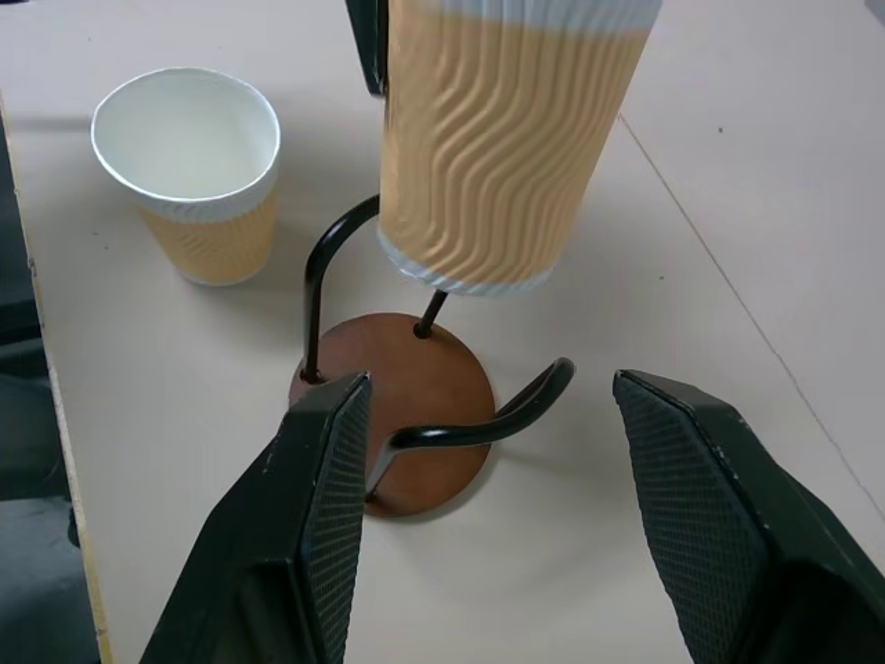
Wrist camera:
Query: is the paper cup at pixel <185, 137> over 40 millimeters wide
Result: Yes
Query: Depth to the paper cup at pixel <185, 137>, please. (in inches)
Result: 10.5 inches
